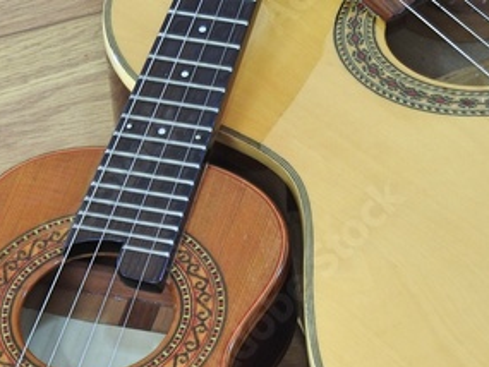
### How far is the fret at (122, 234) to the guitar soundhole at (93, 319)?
About 3.8 centimeters, straight-line.

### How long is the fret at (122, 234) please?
Best guess, 4.2 centimeters.

